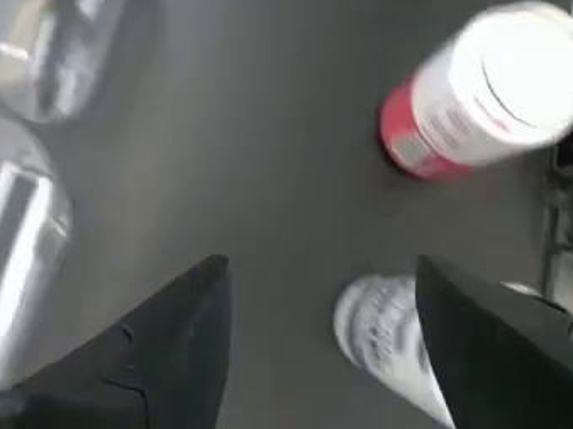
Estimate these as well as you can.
Where is the pink can at (x=500, y=92) left-right relative to the gripper fingers, and how far?

Maybe 8.9cm right.

Am I supposed to move up or down in my camera frame to point at the pink can at (x=500, y=92)?

That's a move up.

